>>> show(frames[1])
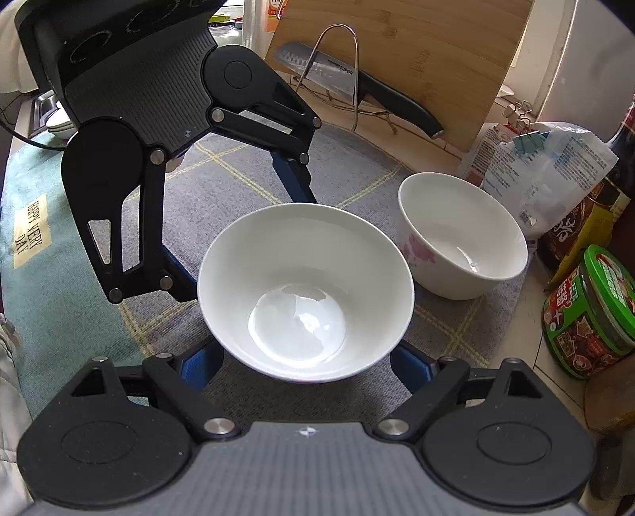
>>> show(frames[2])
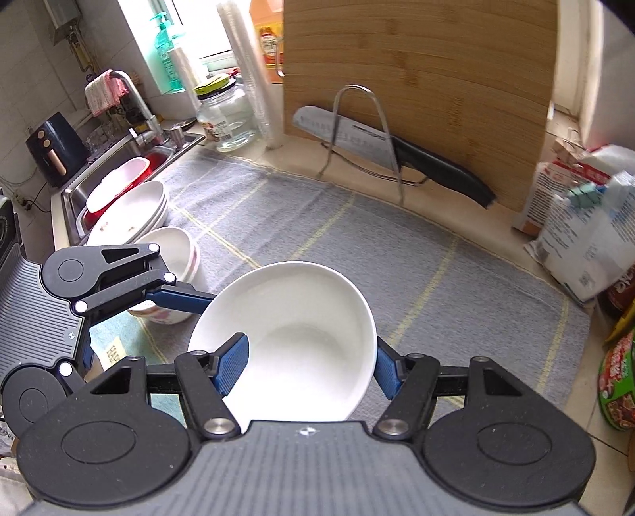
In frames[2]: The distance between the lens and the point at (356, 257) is 319 millimeters.
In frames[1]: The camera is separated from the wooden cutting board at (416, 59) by 264 millimeters.
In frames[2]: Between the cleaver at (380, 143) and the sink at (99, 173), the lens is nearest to the cleaver.
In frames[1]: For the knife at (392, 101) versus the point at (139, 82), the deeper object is the knife at (392, 101).
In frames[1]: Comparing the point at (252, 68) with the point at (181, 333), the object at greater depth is the point at (181, 333).
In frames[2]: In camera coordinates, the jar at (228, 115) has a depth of 494 millimeters.
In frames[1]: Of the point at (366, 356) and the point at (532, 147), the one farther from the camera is the point at (532, 147).
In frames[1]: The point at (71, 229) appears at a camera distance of 217 millimeters.
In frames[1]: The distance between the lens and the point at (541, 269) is 244 millimeters.
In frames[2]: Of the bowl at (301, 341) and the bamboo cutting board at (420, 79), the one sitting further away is the bamboo cutting board.
